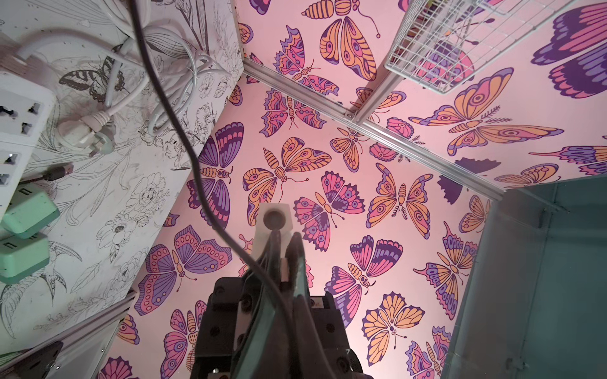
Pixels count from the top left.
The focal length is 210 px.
Of the surface at (272, 129) and the surface at (288, 36), which is a longer way from the camera? Reply in plain English.
=> Checking the surface at (272, 129) against the surface at (288, 36), the farther from the camera turns out to be the surface at (272, 129).
What's the z-distance of the surface at (374, 270) from the camera in millimetres? Reply in plain English.
=> From the look of it, the surface at (374, 270) is 662 mm from the camera.
Not the pixel distance, the real one: how far is the surface at (288, 36) from the surface at (374, 270) in millimetres? Reply in plain English.
=> The actual distance between the surface at (288, 36) and the surface at (374, 270) is close to 667 mm.
